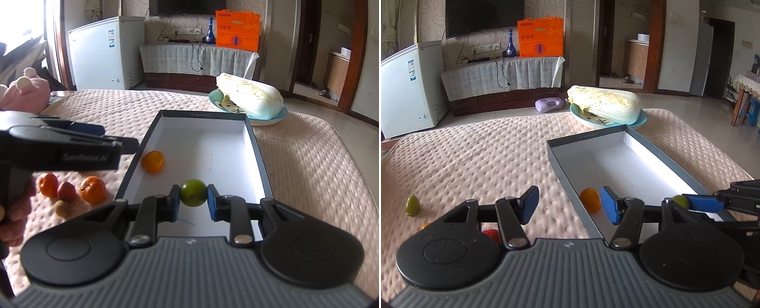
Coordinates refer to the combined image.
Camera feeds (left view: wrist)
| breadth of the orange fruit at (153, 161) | 3.7 centimeters |
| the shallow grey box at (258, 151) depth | 24.2 centimeters |
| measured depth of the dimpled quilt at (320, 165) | 27.5 centimeters |
